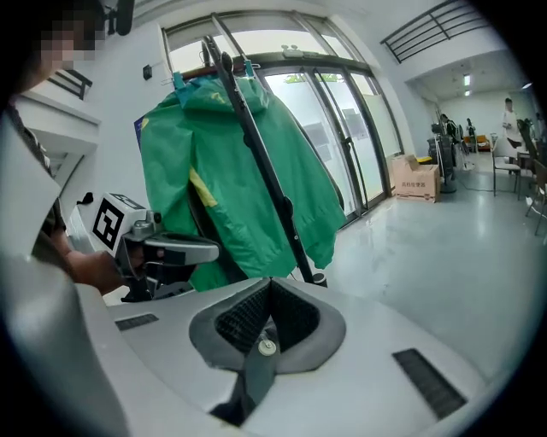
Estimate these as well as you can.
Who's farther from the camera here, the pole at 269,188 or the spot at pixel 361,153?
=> the spot at pixel 361,153
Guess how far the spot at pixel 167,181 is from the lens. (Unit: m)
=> ~0.210 meters
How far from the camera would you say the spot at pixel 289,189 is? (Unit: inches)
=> ~14.5 inches
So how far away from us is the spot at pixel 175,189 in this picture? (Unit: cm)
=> ~21.5 centimeters
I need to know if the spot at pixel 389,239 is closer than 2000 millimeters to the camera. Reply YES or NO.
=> YES
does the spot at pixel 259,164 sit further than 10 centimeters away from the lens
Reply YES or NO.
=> YES
